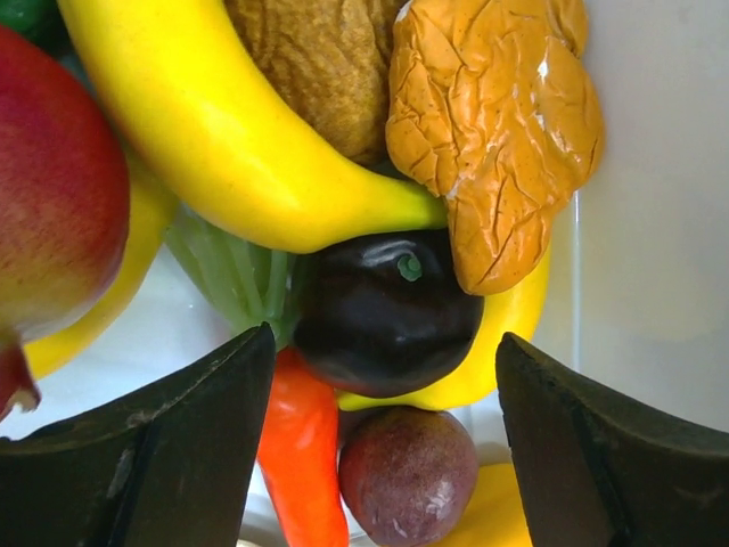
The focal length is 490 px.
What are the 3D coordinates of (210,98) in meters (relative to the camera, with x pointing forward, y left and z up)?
(0.106, 0.032, 0.037)

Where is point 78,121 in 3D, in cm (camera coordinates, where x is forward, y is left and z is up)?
(9.7, 5.5, 2.9)

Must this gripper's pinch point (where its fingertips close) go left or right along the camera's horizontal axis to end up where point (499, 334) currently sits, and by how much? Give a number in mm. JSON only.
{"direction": "right", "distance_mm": 42}

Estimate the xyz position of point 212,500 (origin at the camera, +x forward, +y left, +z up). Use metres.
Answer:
(0.101, 0.031, -0.046)

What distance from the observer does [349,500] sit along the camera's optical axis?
196 millimetres

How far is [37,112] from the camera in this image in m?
0.090

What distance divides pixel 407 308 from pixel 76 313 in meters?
0.080

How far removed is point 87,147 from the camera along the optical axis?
3.87 inches

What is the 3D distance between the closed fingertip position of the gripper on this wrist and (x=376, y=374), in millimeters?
10

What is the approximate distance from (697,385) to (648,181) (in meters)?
0.055

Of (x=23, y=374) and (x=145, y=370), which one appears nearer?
(x=23, y=374)

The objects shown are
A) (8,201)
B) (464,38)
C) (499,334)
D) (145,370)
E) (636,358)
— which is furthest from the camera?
(145,370)

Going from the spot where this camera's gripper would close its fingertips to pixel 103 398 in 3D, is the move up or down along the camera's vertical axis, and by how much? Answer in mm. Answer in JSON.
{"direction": "down", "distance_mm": 30}

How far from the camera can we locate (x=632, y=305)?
145 mm

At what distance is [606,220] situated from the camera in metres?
0.146

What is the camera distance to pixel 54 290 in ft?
0.311

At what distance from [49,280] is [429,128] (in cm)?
8.6

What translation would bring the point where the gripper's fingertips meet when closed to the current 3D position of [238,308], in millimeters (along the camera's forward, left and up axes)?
(15, 47, 9)

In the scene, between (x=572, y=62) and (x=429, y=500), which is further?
(x=429, y=500)

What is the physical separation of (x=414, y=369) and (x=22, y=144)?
0.351 ft

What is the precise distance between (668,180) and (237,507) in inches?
5.18

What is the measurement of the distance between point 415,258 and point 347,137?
0.038m

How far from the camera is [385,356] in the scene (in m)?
0.142

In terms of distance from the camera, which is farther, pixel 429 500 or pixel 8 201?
pixel 429 500

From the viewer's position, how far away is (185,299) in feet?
0.612

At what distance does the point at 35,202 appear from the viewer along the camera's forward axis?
3.45 inches

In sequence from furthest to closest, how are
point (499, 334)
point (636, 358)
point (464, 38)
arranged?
1. point (499, 334)
2. point (636, 358)
3. point (464, 38)
